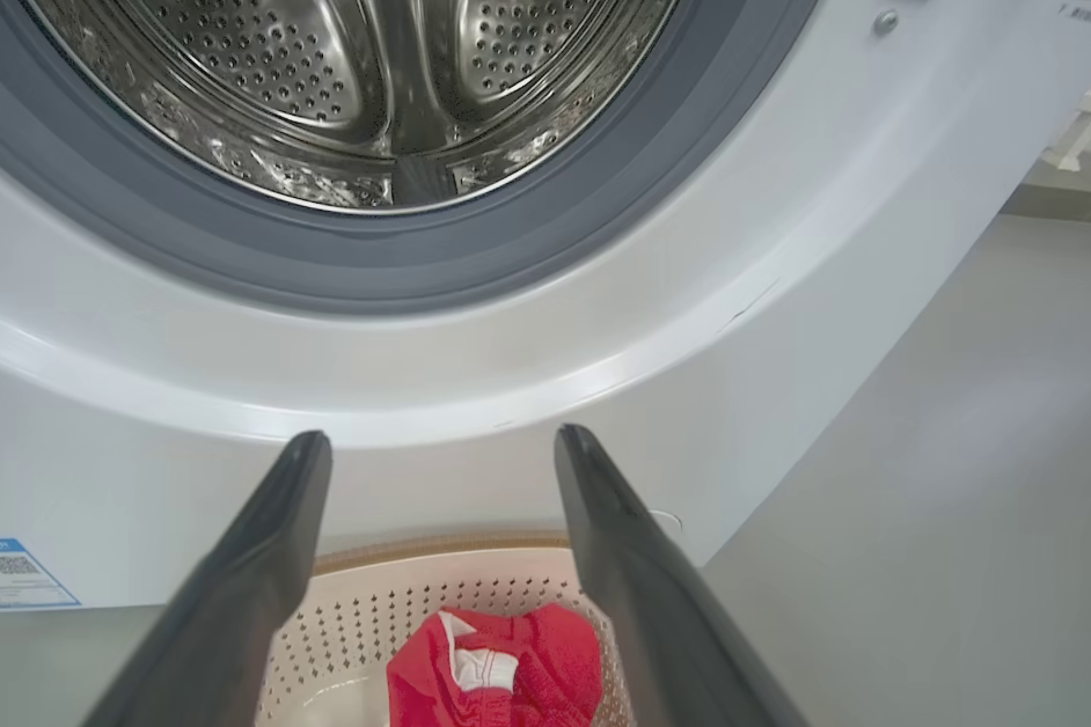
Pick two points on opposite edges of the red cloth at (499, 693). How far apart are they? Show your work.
Real size ≈ 13.2 cm
Edge pixels: (391, 699), (601, 688)
Size in the image = √((601 − 391)² + (699 − 688)²) = 210 px
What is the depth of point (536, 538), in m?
0.386
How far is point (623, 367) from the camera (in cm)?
32.1
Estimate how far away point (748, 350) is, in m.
0.304
